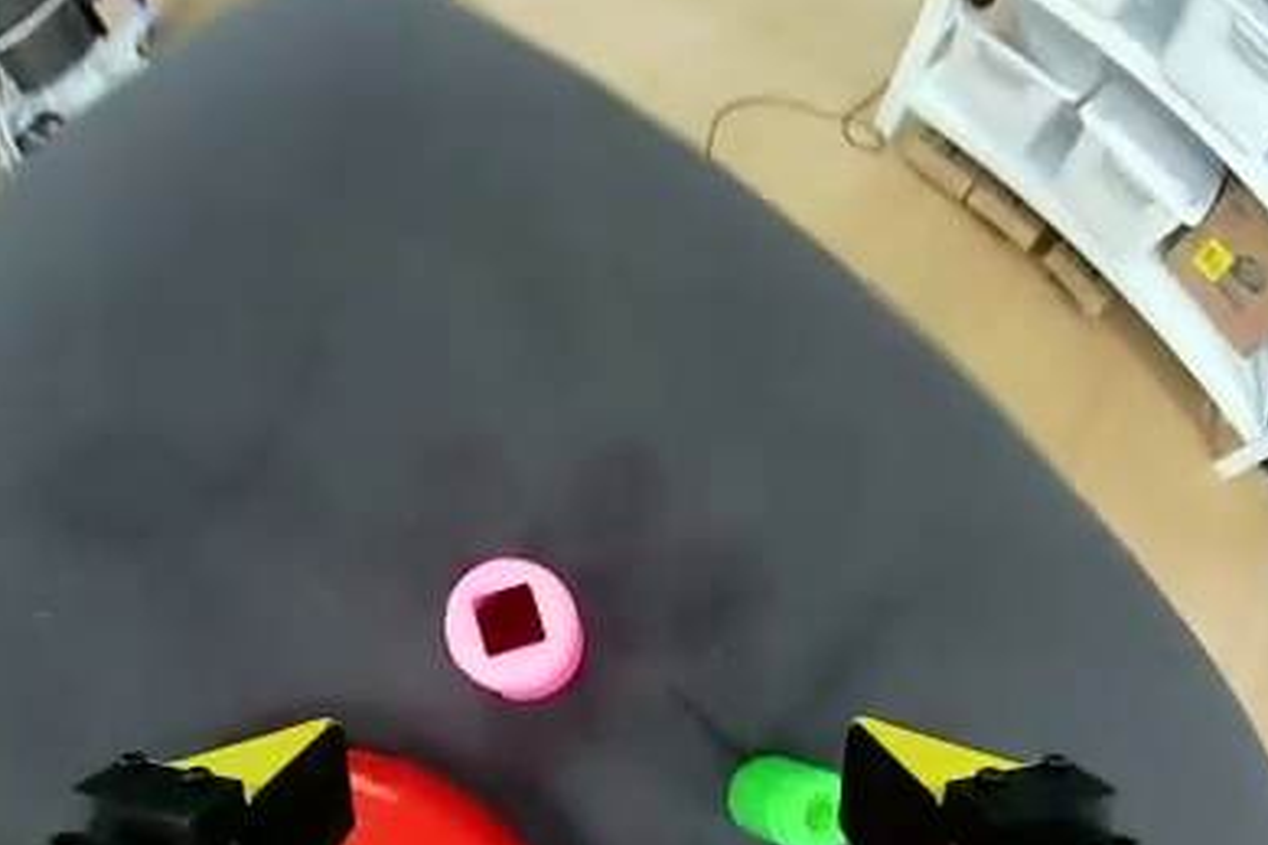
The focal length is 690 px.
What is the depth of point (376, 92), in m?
0.303
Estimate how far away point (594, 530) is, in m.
0.236
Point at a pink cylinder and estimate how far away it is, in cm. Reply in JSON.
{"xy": [510, 624], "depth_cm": 18.1}
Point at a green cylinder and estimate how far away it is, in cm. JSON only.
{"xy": [783, 804], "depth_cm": 16.6}
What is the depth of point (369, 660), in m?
0.217
